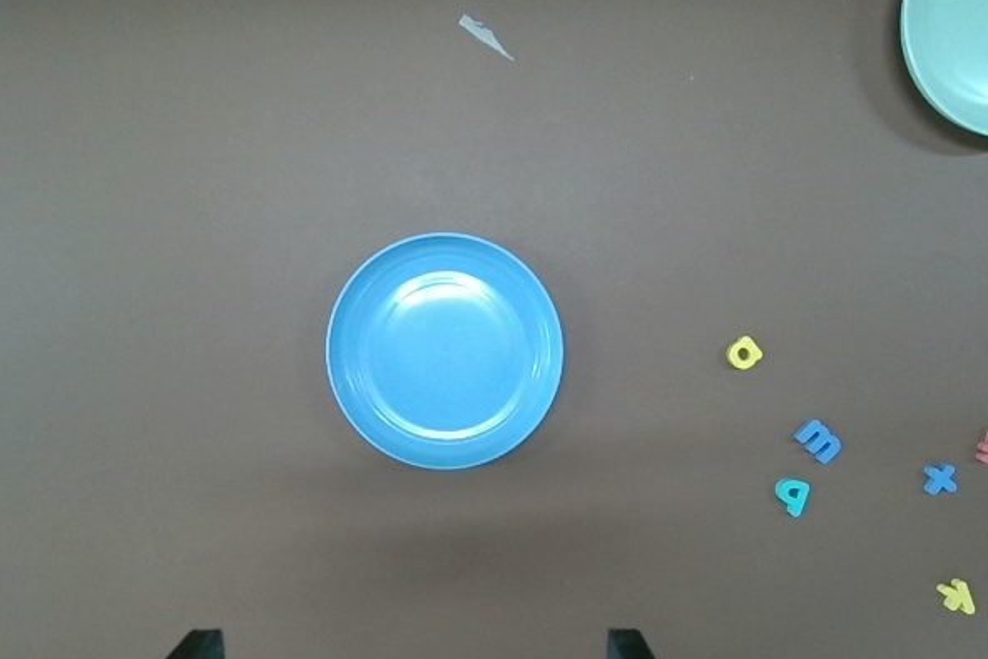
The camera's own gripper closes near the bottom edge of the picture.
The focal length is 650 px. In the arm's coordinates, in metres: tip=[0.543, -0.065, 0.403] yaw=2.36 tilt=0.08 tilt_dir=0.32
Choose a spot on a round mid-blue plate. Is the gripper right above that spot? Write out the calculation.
Round mid-blue plate: pixel (443, 333)
Where the gripper would land: (463, 396)
Gap right in the picture ≈ -0.015 m
Gap up in the picture ≈ 0.054 m
Picture right, in the arm's axes = (cos(yaw), sin(yaw)) = (cos(2.36), sin(2.36)) = (-0.710, 0.704)
Picture up, in the arm's axes = (-sin(yaw), cos(yaw)) = (-0.704, -0.710)
Move = gap right * picture right + gap up * picture up = -0.015 * (-0.710, 0.704) + 0.054 * (-0.704, -0.710) = (-0.027, -0.049) m
Target = tip + move = (0.543, -0.065) + (-0.027, -0.049) = (0.516, -0.114) m
Distance to move = sqrt((-0.027)^2 + (-0.049)^2) = 0.056 m
Lined up (within 0.02 m)? 0.056 >= 0.02, so no
